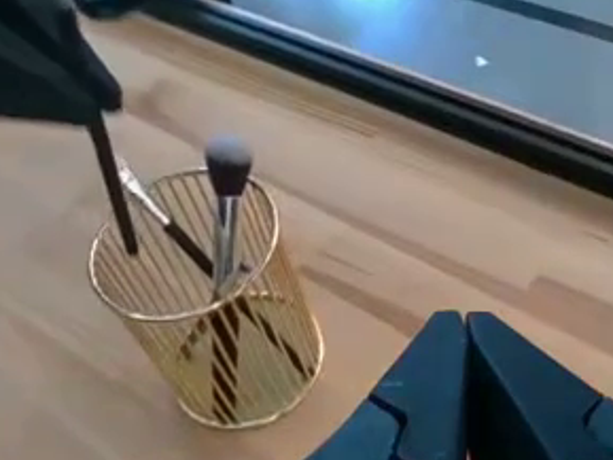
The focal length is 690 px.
### What distance is point (24, 41) from the camera at?
[1] 368 millimeters
[2] 164 millimeters
[3] 246 millimeters
[4] 551 millimeters
[3]

### For point (338, 272) and point (508, 60), which is farther from the camera?
[1] point (338, 272)
[2] point (508, 60)
[2]

### Could you estimate how far point (533, 37) is from the camera?
[1] 10938 millimeters
[2] 6135 millimeters
[3] 1930 millimeters
[4] 3441 millimeters
[3]

